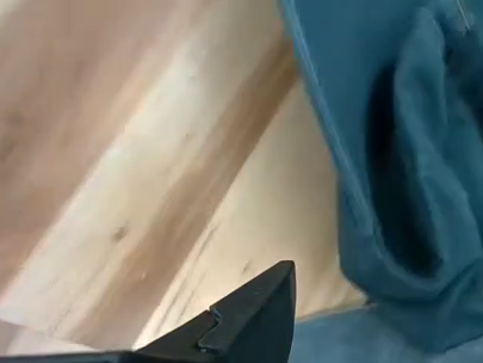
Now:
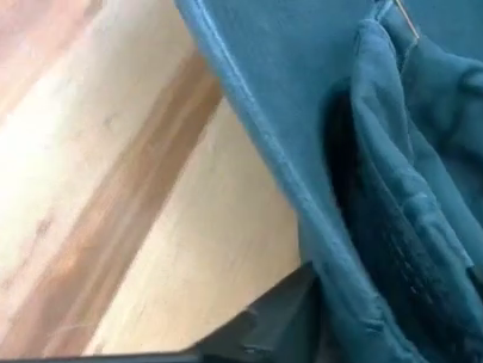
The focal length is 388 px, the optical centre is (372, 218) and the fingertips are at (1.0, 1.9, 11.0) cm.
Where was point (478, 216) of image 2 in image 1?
out of view
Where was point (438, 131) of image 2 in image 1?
[481, 109]
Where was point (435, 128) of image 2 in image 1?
[480, 105]
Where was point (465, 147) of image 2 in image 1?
out of view
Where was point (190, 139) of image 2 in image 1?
[276, 104]
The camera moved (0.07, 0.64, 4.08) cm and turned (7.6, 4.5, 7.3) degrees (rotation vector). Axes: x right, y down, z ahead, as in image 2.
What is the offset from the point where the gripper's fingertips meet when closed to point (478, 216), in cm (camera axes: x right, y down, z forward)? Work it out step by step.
In image 1: out of view, so can't triangulate
Estimated depth ~ 15.3 cm
Right of the camera = (x - centre x) * depth / focal length = (478 - 372) * 15.3 / 388 = 4.2 cm
Down from the camera = (y - centre y) * depth / focal length = (216 - 218) * 15.3 / 388 = -0.1 cm
From the fingertips = (right, down, depth) - fingertips = (4.2, -0.1, 15.3) - (1.0, 1.9, 11.0) = (3.2, -2.0, 4.3) cm
If I closed now, would that point be between the fingertips? no
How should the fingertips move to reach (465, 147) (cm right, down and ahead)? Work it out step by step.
In image 1: out of view, so can't triangulate
Estimated depth ~ 15.6 cm
Right of the camera = (x - centre x) * depth / focal length = (465 - 372) * 15.6 / 388 = 3.7 cm
Down from the camera = (y - centre y) * depth / focal length = (147 - 218) * 15.6 / 388 = -2.9 cm
From the fingertips = (right, down, depth) - fingertips = (3.7, -2.9, 15.6) - (1.0, 1.9, 11.0) = (2.7, -4.8, 4.6) cm
If I closed now, would that point be between the fingertips? no
